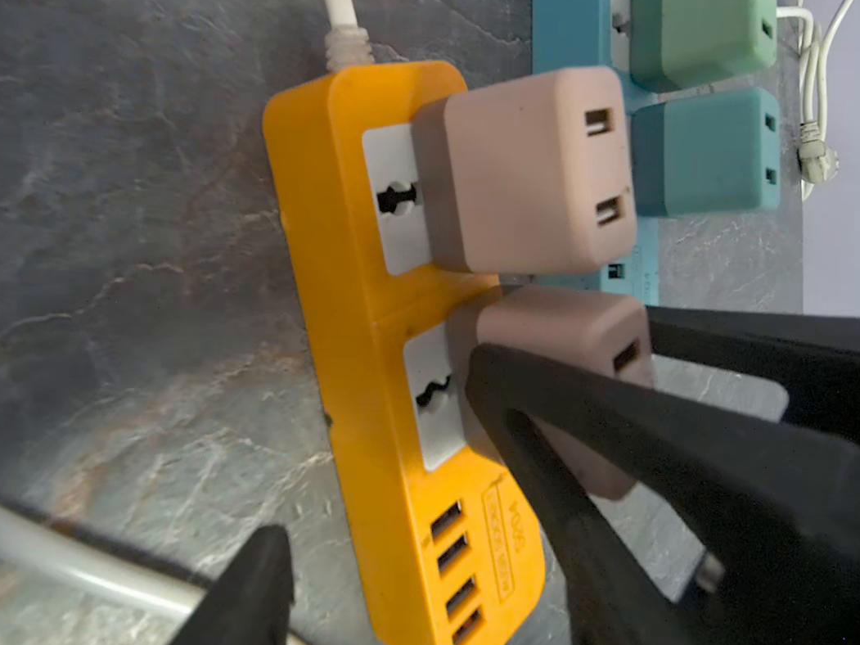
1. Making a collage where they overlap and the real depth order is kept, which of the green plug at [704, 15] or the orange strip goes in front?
the orange strip
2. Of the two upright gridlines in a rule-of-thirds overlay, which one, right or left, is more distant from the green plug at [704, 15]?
left
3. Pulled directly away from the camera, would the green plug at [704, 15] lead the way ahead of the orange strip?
yes
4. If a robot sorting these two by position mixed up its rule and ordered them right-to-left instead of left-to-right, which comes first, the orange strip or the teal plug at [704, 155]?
the teal plug
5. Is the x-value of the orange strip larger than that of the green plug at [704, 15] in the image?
no
